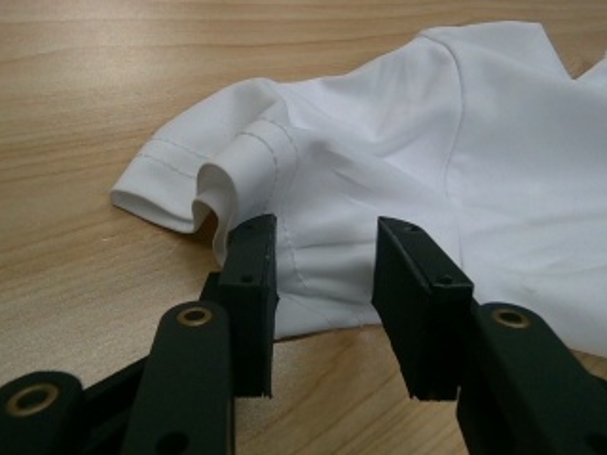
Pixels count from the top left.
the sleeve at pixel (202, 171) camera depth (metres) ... 0.087
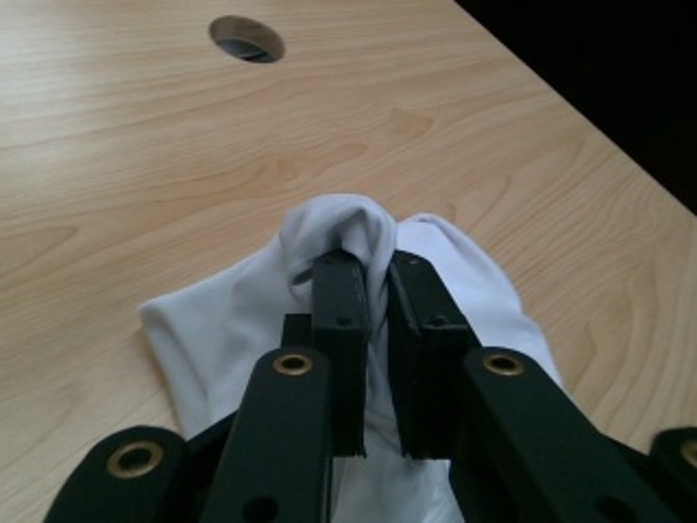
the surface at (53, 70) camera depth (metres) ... 0.225
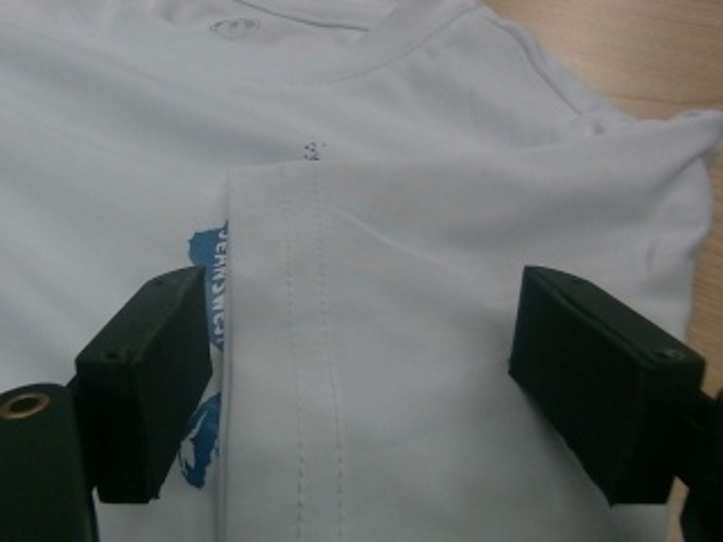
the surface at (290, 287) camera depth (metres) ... 0.095
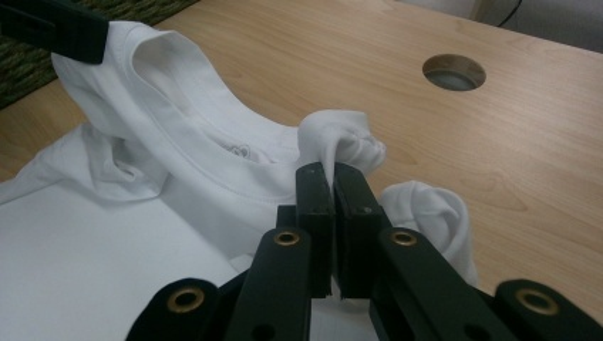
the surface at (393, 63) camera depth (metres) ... 0.268
